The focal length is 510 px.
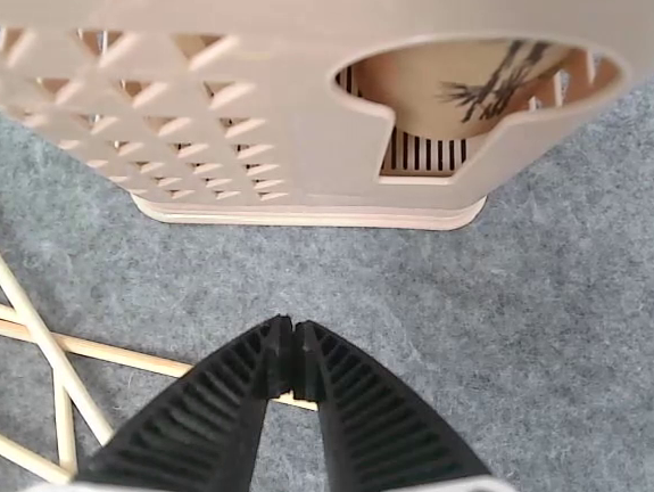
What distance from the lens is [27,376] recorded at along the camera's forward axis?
0.199 meters

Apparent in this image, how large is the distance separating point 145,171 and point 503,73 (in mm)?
103

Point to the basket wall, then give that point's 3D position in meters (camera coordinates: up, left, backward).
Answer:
(301,124), at (0.026, 0.005, -0.112)

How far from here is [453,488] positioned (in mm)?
76

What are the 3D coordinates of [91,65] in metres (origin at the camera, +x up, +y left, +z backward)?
(0.031, 0.041, -0.091)

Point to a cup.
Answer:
(472, 90)

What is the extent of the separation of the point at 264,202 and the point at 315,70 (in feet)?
0.321

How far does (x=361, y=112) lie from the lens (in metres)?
0.104

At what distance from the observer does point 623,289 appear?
0.199m

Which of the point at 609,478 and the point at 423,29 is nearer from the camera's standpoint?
the point at 423,29

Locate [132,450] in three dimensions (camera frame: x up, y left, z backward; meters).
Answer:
(-0.034, 0.032, -0.085)

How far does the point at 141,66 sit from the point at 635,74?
0.274 feet

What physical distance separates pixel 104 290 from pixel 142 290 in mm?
15

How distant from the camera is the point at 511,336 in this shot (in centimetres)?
19.7

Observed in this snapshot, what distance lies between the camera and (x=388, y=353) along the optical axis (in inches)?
7.77

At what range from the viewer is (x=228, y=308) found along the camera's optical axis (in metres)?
0.202

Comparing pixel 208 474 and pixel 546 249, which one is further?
pixel 546 249

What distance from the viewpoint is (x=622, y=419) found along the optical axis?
0.191m

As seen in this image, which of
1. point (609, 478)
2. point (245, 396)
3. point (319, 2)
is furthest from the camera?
point (609, 478)
